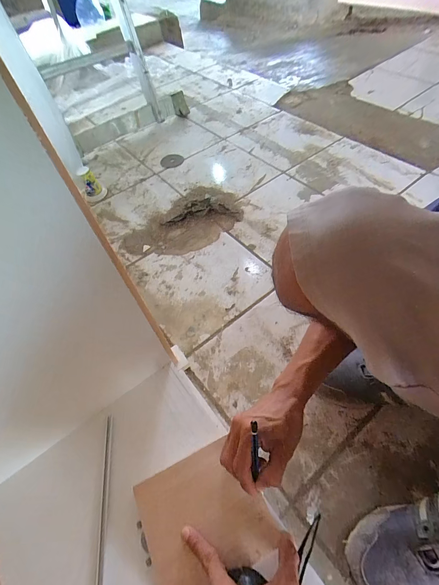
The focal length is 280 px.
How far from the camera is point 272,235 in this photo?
2.415 ft

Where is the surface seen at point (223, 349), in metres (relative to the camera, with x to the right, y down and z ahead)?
(0.007, 0.117, 0.575)

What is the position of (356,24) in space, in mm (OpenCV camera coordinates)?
(791, -1549, 1627)

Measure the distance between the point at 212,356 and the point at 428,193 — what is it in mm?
735

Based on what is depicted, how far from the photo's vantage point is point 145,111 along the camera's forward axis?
1.030m

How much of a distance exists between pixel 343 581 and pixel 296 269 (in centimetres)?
46.4

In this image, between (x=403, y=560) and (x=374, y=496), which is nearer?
(x=403, y=560)

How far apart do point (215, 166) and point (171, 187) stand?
0.533 feet

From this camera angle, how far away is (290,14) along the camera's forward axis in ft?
5.719

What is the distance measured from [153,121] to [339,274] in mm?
1101

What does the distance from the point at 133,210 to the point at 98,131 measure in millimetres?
382

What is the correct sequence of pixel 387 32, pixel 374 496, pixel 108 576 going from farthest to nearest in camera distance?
pixel 387 32 → pixel 374 496 → pixel 108 576

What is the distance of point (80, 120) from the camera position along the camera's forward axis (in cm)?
113.7

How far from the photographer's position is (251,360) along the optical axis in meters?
0.563

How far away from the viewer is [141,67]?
37.51 inches

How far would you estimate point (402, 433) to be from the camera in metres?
0.470

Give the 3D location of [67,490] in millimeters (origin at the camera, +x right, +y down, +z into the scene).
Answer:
(-215, 280, 399)

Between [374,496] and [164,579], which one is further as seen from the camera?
[374,496]

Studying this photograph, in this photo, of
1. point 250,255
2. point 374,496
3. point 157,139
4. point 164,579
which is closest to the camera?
point 164,579

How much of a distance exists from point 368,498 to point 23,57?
1.059 m

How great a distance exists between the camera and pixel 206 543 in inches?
13.23

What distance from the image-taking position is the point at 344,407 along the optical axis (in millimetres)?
501

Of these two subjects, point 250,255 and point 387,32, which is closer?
point 250,255
